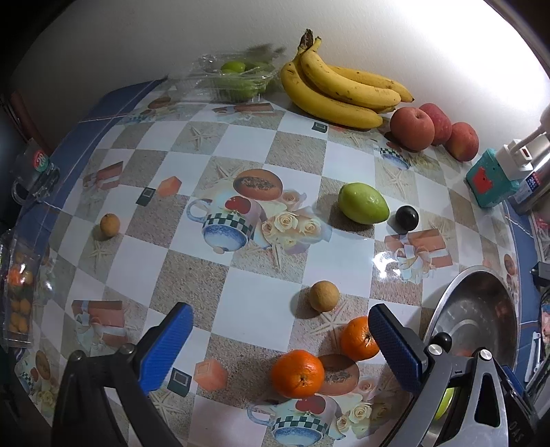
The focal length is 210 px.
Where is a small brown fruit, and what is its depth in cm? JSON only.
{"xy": [323, 296], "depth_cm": 16.1}
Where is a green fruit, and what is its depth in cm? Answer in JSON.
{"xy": [363, 208], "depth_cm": 18.5}
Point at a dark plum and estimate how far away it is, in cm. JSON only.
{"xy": [406, 217], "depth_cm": 19.7}
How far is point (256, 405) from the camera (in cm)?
14.2
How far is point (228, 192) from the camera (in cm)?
21.8
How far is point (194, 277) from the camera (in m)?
0.183
